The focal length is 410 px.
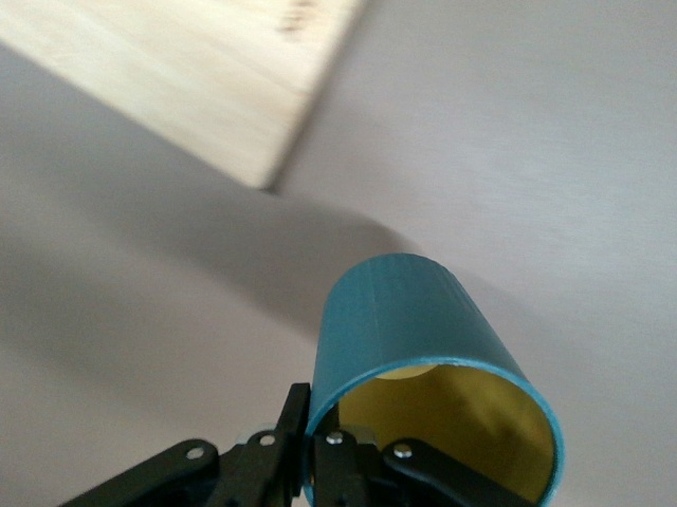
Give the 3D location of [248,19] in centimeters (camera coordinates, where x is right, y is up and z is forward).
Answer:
(-5.1, 12.9, 22.2)

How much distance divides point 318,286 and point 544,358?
154 millimetres

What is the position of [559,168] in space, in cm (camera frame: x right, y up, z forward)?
(12.6, 5.0, 23.6)

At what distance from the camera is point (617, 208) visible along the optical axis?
23.7 cm

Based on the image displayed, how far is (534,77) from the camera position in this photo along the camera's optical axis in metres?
0.225

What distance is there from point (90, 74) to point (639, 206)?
33.2 centimetres

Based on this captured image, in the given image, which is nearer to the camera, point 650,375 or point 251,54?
point 251,54

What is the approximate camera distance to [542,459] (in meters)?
0.134

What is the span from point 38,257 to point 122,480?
258 mm

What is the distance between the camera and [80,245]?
0.934 feet

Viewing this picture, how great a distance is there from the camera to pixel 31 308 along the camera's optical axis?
303 millimetres

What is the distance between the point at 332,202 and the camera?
25.6 centimetres

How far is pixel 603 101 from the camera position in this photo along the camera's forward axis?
0.736 ft

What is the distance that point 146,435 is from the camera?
1.048 ft

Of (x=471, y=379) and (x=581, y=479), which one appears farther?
(x=581, y=479)

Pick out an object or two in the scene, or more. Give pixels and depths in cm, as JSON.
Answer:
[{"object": "dark teal cup", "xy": [407, 323], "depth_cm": 12.7}]

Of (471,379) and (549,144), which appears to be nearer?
(471,379)

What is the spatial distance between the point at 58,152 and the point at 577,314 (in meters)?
0.352
